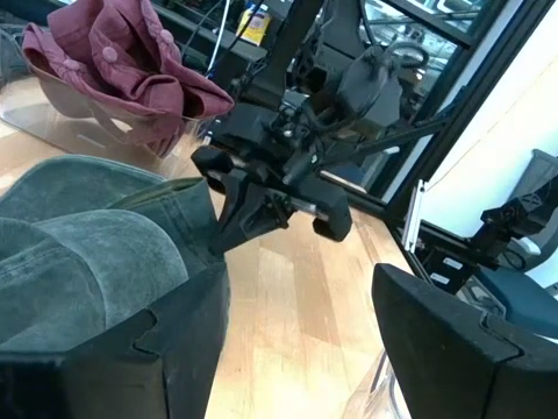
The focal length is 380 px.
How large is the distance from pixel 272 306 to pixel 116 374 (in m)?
0.365

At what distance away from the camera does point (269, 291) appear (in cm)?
41.7

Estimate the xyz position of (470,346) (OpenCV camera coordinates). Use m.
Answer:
(0.031, 0.022, 0.063)

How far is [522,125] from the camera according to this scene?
2.180 meters

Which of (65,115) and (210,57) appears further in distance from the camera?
(210,57)

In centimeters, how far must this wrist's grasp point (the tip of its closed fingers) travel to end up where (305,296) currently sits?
34.3

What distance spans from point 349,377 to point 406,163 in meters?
0.581

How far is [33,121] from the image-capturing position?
0.462 meters

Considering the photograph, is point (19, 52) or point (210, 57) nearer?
point (19, 52)

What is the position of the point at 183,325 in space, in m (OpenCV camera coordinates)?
(-0.017, 0.021, 0.066)

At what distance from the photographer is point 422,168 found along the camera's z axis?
0.790 m

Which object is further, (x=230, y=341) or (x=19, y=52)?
(x=19, y=52)

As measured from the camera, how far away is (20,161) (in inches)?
16.16

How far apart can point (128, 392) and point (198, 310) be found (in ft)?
0.097

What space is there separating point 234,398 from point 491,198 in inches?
94.99

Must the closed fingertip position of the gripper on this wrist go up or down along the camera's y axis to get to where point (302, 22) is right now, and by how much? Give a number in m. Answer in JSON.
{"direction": "up", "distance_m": 0.188}

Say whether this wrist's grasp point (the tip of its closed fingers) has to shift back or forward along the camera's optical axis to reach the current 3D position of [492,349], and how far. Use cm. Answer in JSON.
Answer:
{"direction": "back", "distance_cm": 4.9}

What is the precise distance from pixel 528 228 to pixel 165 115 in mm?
796

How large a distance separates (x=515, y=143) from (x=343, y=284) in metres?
2.171

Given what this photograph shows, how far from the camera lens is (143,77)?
1.425 ft

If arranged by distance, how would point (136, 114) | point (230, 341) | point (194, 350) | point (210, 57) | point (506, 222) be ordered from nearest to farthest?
point (194, 350) < point (230, 341) < point (136, 114) < point (506, 222) < point (210, 57)

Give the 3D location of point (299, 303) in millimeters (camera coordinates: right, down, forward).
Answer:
(22, 105, 425)

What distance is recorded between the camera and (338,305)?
0.458m

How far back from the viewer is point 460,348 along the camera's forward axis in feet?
0.212

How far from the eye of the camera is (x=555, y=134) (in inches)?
85.76

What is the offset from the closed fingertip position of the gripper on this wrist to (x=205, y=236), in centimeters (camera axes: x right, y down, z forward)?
(-7.4, 0.6, 24.1)

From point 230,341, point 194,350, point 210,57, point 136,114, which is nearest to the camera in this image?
point 194,350
